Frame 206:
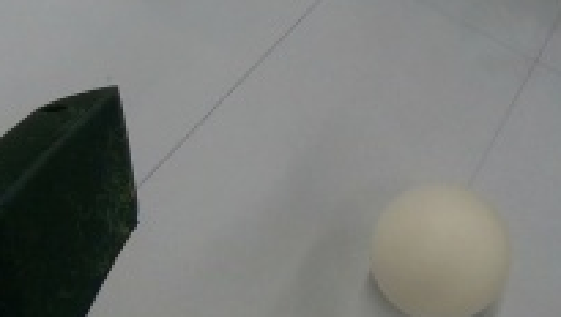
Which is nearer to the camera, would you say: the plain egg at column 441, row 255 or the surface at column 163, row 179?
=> The plain egg at column 441, row 255
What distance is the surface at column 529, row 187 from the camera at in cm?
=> ~21.1 centimeters
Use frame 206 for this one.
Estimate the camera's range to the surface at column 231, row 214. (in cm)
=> ~19.4 centimeters
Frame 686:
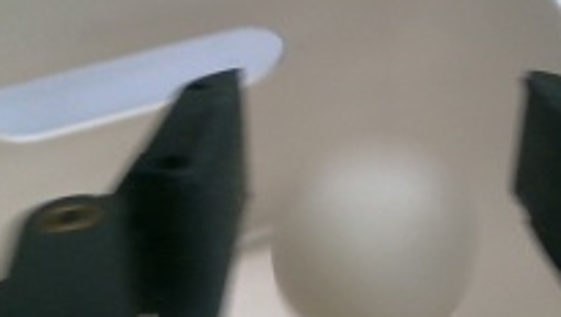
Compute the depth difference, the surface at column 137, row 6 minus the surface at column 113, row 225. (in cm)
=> ~6.6 centimeters
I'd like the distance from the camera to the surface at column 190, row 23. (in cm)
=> ~15.1 centimeters
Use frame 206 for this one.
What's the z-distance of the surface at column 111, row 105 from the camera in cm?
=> ~9.4 centimeters
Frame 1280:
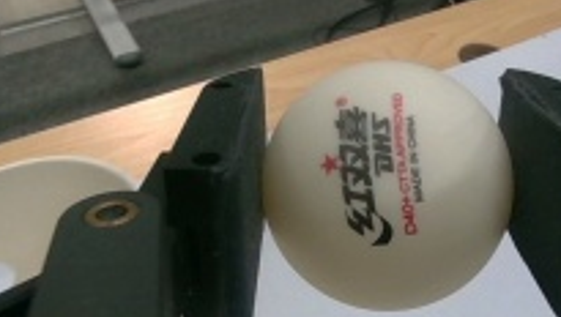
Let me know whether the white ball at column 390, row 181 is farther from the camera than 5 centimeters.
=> Yes
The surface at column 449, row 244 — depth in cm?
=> ~9.7 centimeters
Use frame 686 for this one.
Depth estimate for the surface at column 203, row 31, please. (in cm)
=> ~15.4 centimeters
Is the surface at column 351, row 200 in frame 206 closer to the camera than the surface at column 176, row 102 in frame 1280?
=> Yes
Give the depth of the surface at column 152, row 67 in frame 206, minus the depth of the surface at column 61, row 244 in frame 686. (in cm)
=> 15.3 centimeters
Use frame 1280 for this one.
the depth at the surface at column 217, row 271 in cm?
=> ~8.6 centimeters
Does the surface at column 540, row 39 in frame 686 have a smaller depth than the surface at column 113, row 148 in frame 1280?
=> Yes
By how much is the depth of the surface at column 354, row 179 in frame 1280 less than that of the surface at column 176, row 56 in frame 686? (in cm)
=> 20.1 centimeters
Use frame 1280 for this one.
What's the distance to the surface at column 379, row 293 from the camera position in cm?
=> ~10.1 centimeters
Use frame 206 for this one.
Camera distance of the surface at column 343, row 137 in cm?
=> ~21.6 centimeters
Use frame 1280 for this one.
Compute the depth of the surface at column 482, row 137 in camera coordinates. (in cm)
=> ~10.3 centimeters
